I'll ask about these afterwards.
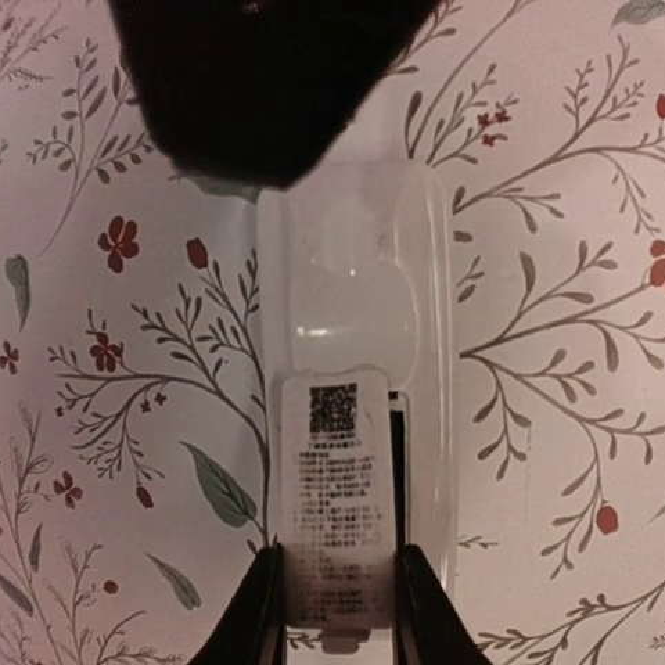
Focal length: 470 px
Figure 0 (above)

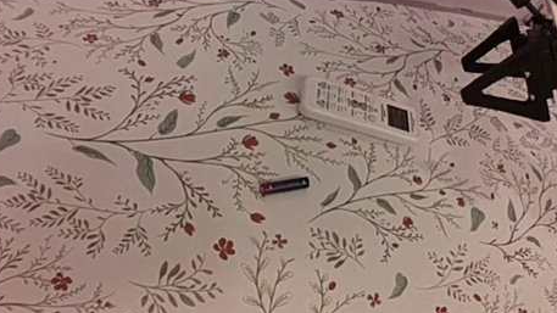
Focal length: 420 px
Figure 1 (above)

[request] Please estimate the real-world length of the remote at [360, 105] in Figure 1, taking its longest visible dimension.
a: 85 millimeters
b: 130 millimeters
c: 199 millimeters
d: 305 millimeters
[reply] b
